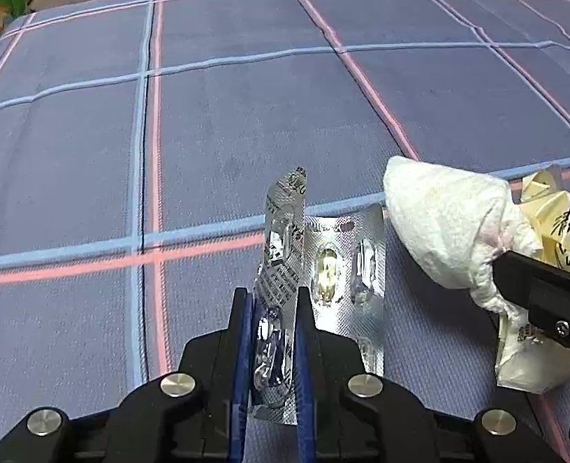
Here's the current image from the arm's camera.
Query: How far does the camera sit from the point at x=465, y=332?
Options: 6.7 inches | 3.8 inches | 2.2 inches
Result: 6.7 inches
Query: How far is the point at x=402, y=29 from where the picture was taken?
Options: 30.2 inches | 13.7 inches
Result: 13.7 inches
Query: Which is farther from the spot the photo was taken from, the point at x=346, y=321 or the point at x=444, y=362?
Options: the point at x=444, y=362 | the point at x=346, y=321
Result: the point at x=444, y=362
